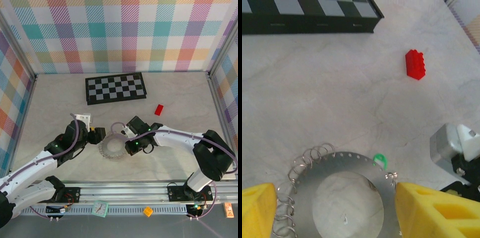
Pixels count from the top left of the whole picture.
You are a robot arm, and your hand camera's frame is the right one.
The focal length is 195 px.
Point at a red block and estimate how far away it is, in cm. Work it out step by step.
Location: (415, 64)
Edges: (413, 49), (417, 79)
Size in the image = √((417 − 413)² + (79 − 49)²) = 30 px
True size ≈ 6.5 cm
Distance from the camera = focal length × true size / size in the image = 195 × 6.5 / 30 = 42.2 cm
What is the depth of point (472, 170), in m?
0.14
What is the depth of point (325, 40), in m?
0.36
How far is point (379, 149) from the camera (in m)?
0.30
